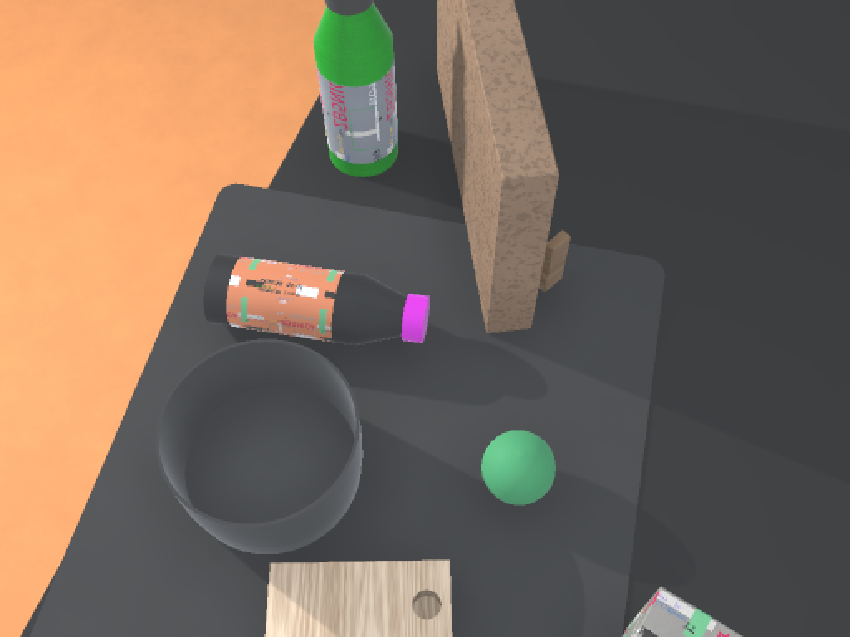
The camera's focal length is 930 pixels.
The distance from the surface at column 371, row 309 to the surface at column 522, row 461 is 0.133 m.
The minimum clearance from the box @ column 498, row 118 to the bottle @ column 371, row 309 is 0.035 m.
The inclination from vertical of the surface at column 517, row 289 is 0°.
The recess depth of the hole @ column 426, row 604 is 0.013 m.
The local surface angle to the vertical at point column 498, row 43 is 90°.
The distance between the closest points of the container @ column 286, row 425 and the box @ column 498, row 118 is 0.105 m.
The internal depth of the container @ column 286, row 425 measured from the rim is 0.053 m.
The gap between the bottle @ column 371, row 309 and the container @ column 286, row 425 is 0.027 m.
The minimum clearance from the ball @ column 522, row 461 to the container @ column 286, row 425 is 0.069 m.
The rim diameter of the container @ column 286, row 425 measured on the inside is 0.108 m.
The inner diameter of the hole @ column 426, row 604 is 0.016 m.
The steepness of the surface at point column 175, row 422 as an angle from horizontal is 89°.
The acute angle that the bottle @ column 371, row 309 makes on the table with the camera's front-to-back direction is 79°.
